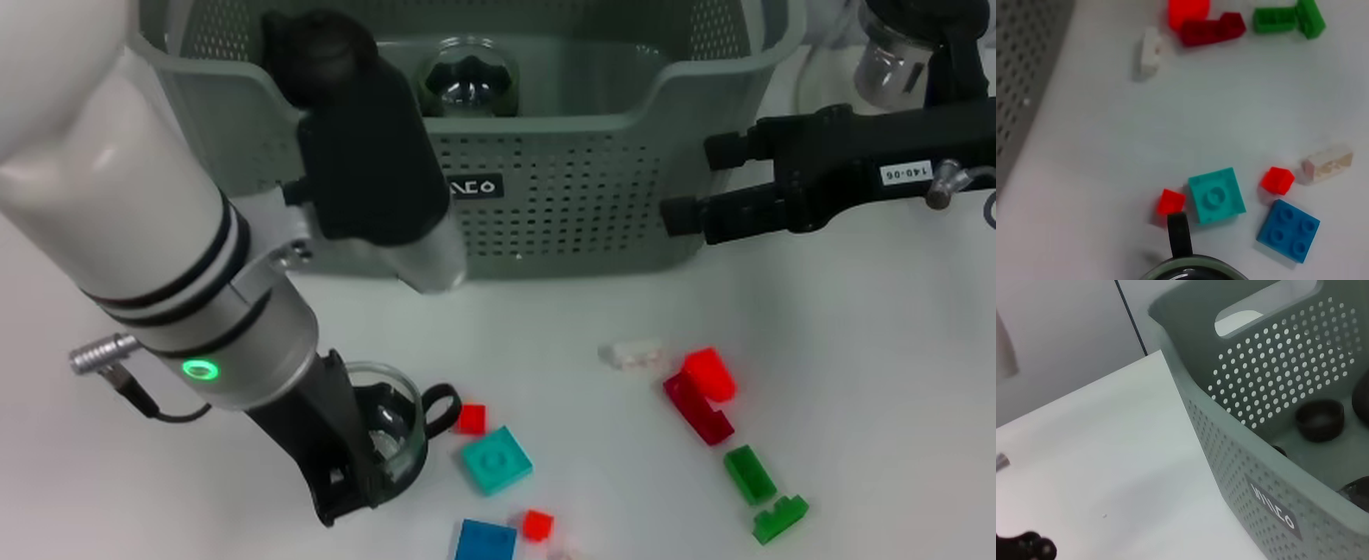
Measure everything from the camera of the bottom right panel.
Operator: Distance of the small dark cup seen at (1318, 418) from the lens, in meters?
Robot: 0.509 m
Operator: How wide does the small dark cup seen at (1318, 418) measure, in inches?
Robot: 1.8 in
